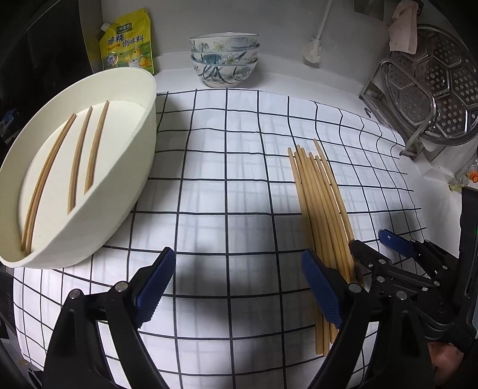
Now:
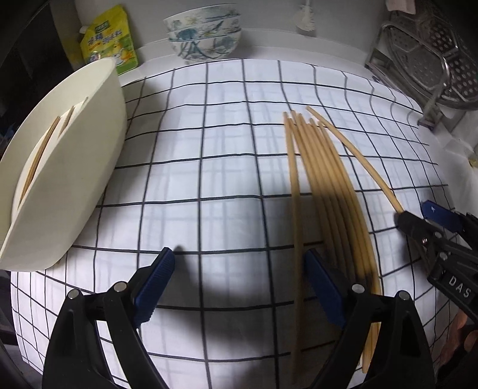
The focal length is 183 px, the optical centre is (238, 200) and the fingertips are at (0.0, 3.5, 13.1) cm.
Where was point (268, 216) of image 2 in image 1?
[277, 229]
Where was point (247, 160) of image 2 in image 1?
[262, 185]
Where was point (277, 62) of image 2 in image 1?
[286, 97]
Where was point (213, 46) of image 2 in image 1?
[233, 73]
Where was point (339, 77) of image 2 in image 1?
[336, 115]
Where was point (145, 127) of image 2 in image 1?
[172, 143]
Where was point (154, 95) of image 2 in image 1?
[177, 112]
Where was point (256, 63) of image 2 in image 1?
[269, 96]
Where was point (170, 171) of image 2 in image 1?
[200, 188]
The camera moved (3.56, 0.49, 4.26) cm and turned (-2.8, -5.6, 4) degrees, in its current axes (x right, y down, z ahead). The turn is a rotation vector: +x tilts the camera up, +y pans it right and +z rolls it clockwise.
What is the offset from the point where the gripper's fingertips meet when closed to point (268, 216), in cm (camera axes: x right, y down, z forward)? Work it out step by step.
Match in image 1: (277, 229)
Lens distortion: small
Corrected for the turn = (277, 229) rotated by (2.8, 5.6, -4) degrees = (298, 217)
Disparity in x = 298 - 268 = 30 px
Pixels from centre = 298 - 238 = 60 px
Depth = (focal length × move right - pixels from centre × move ahead) / disparity = (183 × 3.56 - 60 × 4.26) / 30 = (651.48 - 255.6) / 30 = 395.88 / 30 = 13.2 cm
Right of the camera = (x - centre x) × depth / focal length = (268 - 238) × 13.2 / 183 = 2.2 cm
Down from the camera = (y - centre y) × depth / focal length = (216 - 200) × 13.2 / 183 = 1.2 cm
Offset = (right, down, depth) - fingertips = (2.2, 1.2, 13.2) - (0.0, 3.5, 13.1) = (2.2, -2.3, 0.1) cm
Would closing now pinch that exact spot? no
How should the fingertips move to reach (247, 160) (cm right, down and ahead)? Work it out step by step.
Match in image 1: (262, 185)
Lens distortion: small
Corrected for the turn = (262, 185) rotated by (2.8, 5.6, -4) degrees = (279, 173)
Disparity in x = 279 - 247 = 32 px
Pixels from centre = 279 - 238 = 41 px
Depth = (focal length × move right - pixels from centre × move ahead) / disparity = (183 × 3.56 - 41 × 4.26) / 32 = (651.48 - 174.66) / 32 = 476.82 / 32 = 14.9 cm
Right of the camera = (x - centre x) × depth / focal length = (247 - 238) × 14.9 / 183 = 0.7 cm
Down from the camera = (y - centre y) × depth / focal length = (160 - 200) × 14.9 / 183 = -3.3 cm
Offset = (right, down, depth) - fingertips = (0.7, -3.3, 14.9) - (0.0, 3.5, 13.1) = (0.7, -6.8, 1.8) cm
Would closing now pinch that exact spot? no
